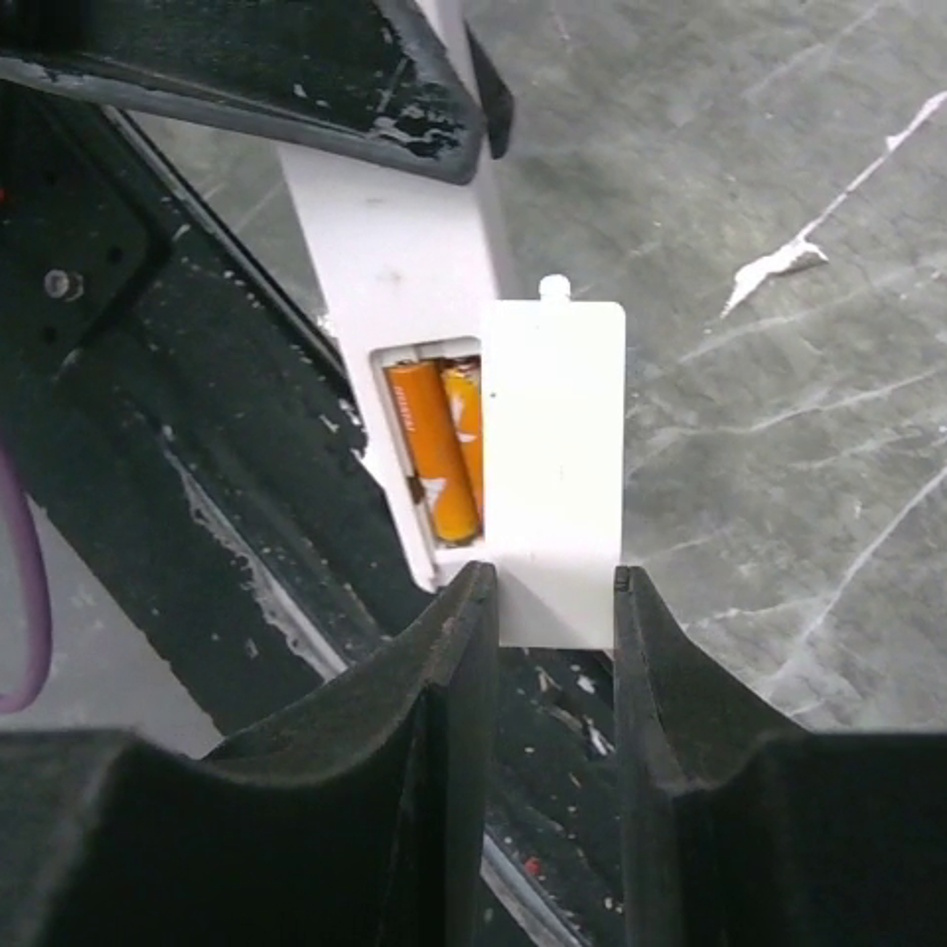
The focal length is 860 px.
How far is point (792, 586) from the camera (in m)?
0.261
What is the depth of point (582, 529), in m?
0.148
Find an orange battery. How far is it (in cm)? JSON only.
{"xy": [413, 375], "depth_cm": 17.4}
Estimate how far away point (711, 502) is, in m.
0.265
